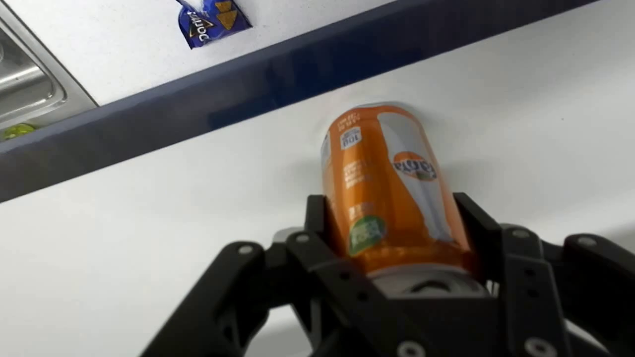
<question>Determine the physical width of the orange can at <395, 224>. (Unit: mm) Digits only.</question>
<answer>48</answer>
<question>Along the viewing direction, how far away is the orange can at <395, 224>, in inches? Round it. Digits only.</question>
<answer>5</answer>
